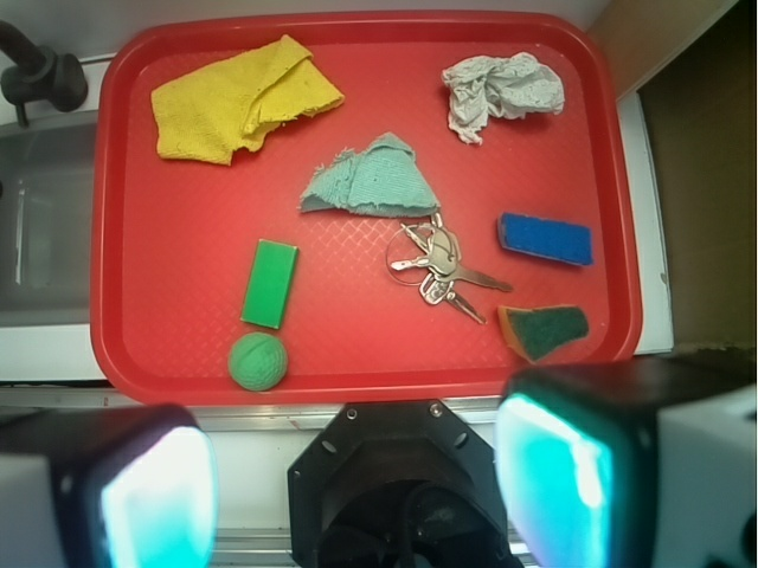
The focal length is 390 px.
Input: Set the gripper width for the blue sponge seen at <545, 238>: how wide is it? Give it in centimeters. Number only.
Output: 2.9
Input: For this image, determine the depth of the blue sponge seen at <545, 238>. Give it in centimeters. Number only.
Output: 27.9
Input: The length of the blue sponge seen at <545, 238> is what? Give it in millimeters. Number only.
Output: 71
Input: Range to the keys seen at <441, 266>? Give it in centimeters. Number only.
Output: 29.3
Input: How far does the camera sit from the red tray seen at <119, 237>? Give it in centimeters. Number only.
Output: 29.3
